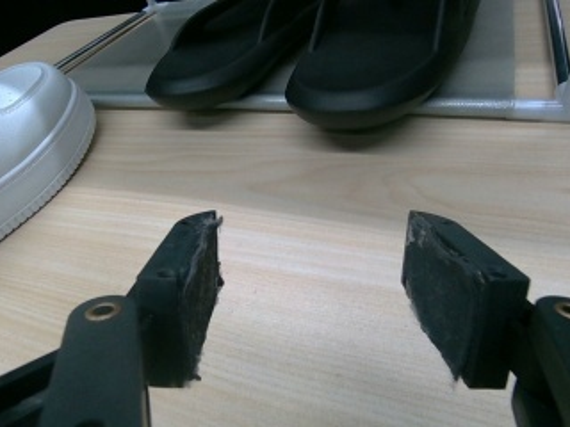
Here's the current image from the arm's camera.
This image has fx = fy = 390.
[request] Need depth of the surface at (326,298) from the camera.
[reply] around 16.5 centimetres
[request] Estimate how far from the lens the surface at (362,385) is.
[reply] around 13.7 centimetres
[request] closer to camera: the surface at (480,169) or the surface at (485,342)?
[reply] the surface at (485,342)
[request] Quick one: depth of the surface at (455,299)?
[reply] around 7.8 centimetres
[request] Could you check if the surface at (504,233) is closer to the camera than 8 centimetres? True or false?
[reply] false
